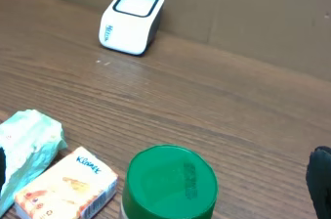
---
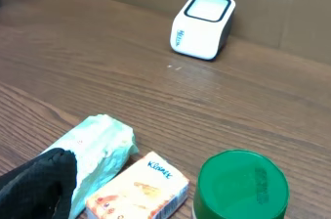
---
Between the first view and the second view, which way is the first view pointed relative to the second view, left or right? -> right
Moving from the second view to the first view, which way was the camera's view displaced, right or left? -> right
